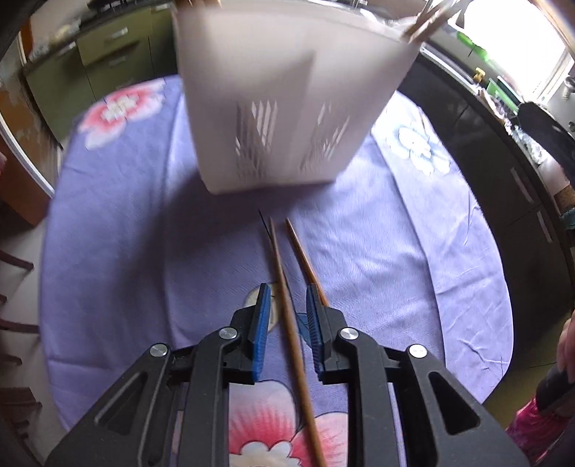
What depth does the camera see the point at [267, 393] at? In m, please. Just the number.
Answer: 0.137
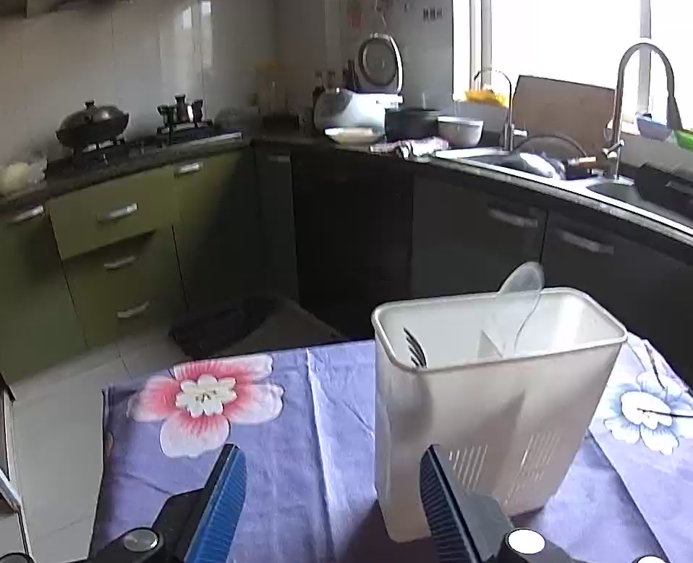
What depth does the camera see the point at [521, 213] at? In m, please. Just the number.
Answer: 0.940
